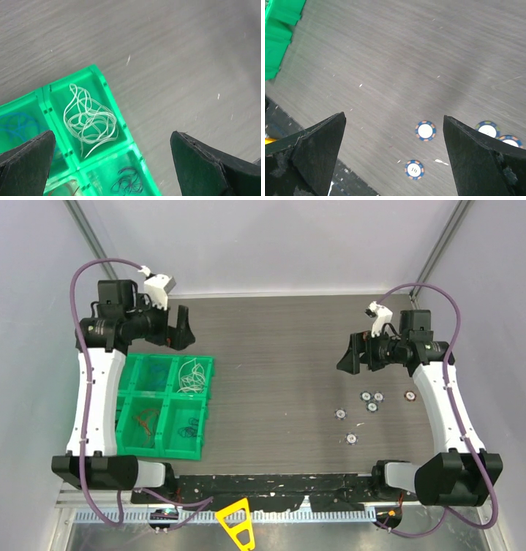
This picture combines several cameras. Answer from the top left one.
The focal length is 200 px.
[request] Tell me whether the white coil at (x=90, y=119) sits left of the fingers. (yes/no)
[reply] yes
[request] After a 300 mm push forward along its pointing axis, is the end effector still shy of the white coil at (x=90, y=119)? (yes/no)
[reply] no
